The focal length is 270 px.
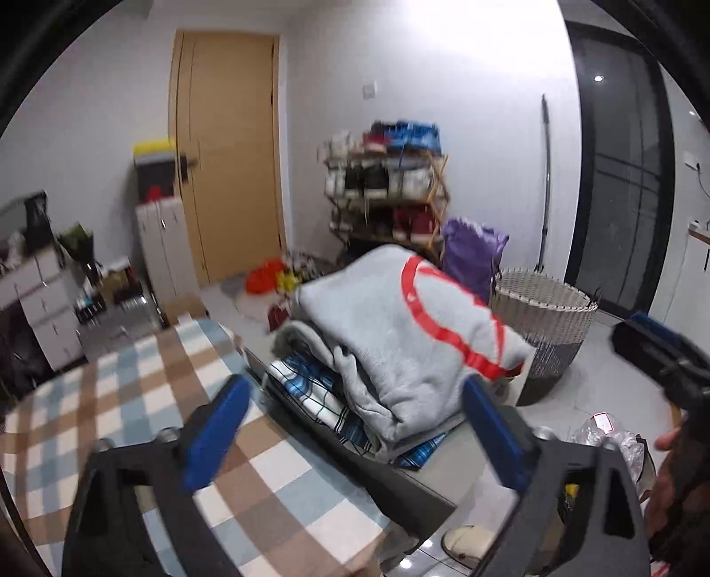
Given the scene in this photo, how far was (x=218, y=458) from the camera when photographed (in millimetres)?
70

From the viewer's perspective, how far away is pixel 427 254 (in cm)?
128.5

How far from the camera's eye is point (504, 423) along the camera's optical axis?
0.237 feet

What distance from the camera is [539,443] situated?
0.197 feet

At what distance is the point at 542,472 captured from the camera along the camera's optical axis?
0.160 feet

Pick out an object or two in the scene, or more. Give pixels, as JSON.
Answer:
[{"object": "checked cloth", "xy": [132, 399]}]

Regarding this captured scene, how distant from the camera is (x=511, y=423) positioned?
0.072 metres

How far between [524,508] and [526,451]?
2.3 centimetres

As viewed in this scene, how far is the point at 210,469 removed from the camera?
64mm

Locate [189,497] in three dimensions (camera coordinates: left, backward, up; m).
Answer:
(0.039, -0.043, -0.045)

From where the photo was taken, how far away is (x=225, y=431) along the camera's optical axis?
78 mm

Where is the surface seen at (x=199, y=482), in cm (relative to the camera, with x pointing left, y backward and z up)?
(4.4, -5.6, -5.0)

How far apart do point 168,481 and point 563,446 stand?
4.30 inches

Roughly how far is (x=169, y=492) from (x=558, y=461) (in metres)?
0.101
